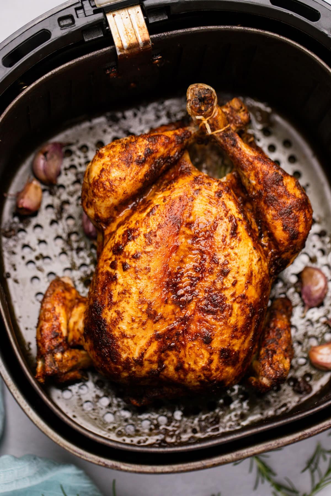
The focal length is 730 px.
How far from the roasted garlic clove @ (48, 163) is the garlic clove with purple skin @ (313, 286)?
Roughly 0.220 m
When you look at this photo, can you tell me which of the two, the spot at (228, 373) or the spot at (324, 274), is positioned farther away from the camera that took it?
The spot at (324, 274)
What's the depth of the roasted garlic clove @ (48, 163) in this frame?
Roughly 0.547 m
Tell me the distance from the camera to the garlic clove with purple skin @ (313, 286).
Roughly 0.547 m
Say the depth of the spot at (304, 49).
Roughly 0.500 m
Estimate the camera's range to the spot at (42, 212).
Roughly 0.554 m
